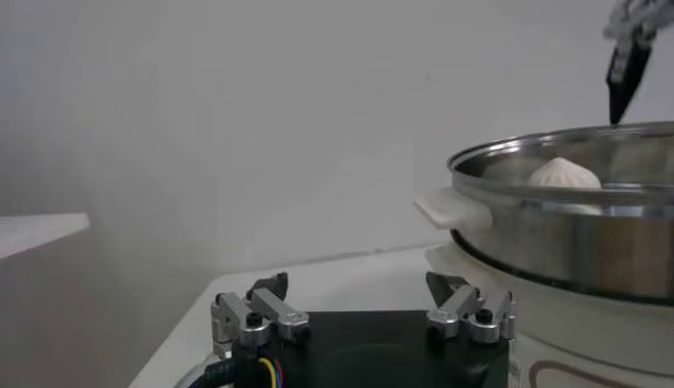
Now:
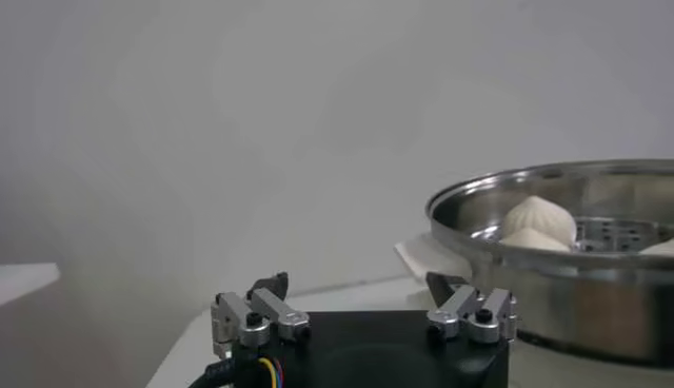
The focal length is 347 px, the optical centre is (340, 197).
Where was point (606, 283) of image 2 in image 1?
[632, 221]
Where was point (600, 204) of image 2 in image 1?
[629, 169]
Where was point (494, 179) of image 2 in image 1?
[519, 143]
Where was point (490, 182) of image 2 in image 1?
[514, 145]
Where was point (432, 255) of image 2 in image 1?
[453, 205]
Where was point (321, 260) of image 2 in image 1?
[339, 227]
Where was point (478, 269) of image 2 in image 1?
[499, 216]
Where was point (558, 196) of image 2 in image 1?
[585, 160]
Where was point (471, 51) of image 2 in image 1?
[499, 15]
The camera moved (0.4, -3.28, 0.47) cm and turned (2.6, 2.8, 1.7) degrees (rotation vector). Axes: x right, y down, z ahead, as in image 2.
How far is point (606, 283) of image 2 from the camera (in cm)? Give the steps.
Same point in image 1: (632, 221)
Lens distortion: small
Corrected for the turn = (632, 221) rotated by (-2.6, -2.8, -1.7) degrees = (606, 228)
Parallax in y = 228 − 283 = -55 px
Pixels from centre = 228 − 197 = 31 px
Depth = (focal length × move down − pixels from centre × move ahead) / parallax = (347 × (-3.28) − 31 × 0.47) / (-55) = (-1138.16 − 14.57) / (-55) = -1152.73 / (-55) = 21.0 cm
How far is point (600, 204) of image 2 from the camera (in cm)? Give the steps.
Same point in image 1: (629, 169)
Lens distortion: small
Corrected for the turn = (629, 169) rotated by (-2.6, -2.8, -1.7) degrees = (600, 178)
Parallax in y = 178 − 204 = -26 px
Pixels from centre = 178 − 197 = -19 px
Depth = (focal length × move down − pixels from centre × move ahead) / parallax = (347 × (-3.28) − (-19) × 0.47) / (-26) = (-1138.16 − (-8.93)) / (-26) = -1129.23 / (-26) = 43.4 cm
